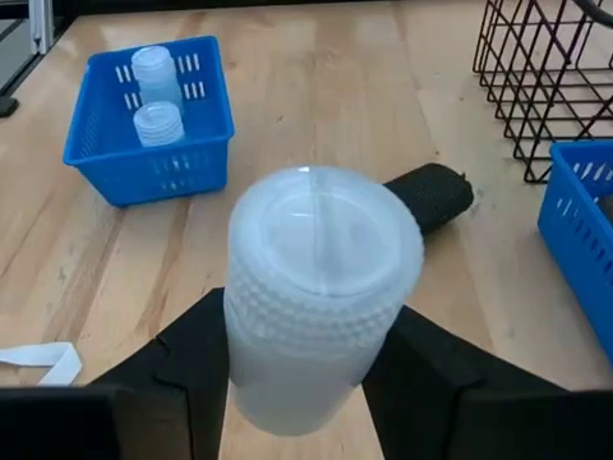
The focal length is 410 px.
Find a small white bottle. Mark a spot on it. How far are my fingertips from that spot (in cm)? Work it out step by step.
Where the fingertips would meet: pixel (290, 301), depth ≈ 10.9 cm
Small white bottle: pixel (152, 61), depth ≈ 33.3 cm
Forward = object depth − fingertip depth = 33.3 − 10.9 = 22.4 cm
Right of the fingertips ≈ -9.0 cm
Down from the fingertips ≈ -15.6 cm
Total distance = √(forward² + right² + down²) = √(22.4² + (-9.0)² + (-15.6)²) = 28.7 cm
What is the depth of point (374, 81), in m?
0.399
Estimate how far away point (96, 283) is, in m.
0.273
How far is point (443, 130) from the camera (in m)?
0.342
